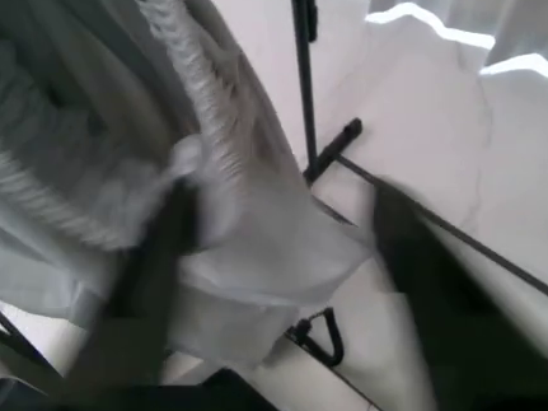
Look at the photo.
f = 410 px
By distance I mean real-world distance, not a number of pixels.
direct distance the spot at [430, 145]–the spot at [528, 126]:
26.1 centimetres
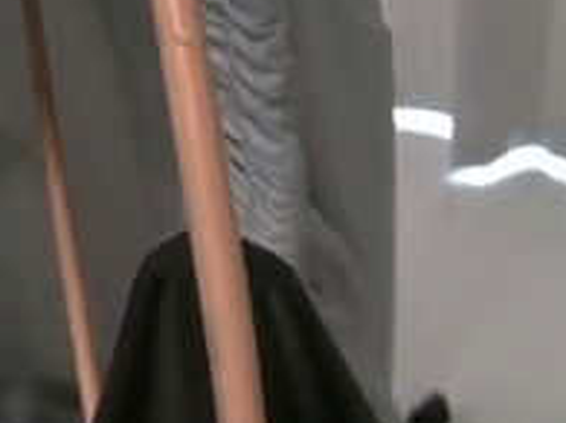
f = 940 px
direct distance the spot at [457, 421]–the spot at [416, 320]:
17.9 centimetres
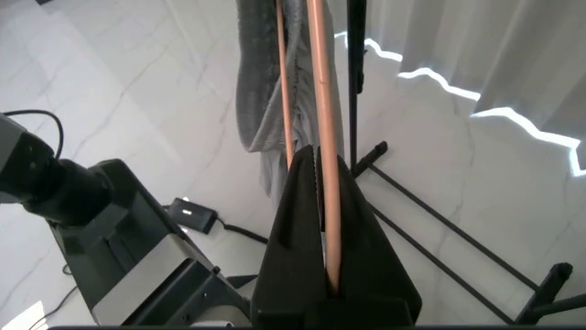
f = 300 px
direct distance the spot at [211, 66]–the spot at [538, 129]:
165.2 centimetres
